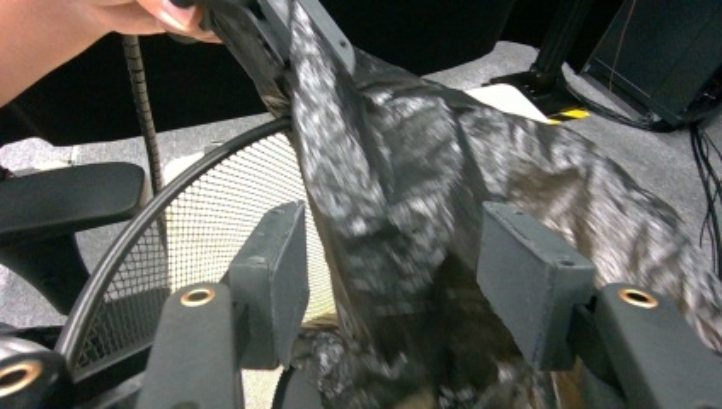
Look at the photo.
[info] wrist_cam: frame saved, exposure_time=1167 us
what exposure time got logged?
1167 us

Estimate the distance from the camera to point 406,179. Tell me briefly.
Looks like 15.2 cm.

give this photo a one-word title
office

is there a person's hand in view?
yes, at the top left

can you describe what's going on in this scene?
a gripper is in front of a mesh bin with a crumpled black plastic bag hanging over it, and a hand reaches in at the top left. the floor is grey carpet, with a dark armrest on the left and some black cables on the right.

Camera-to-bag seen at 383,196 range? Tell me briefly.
Estimated at 14.7 cm.

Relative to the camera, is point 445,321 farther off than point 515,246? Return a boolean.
True

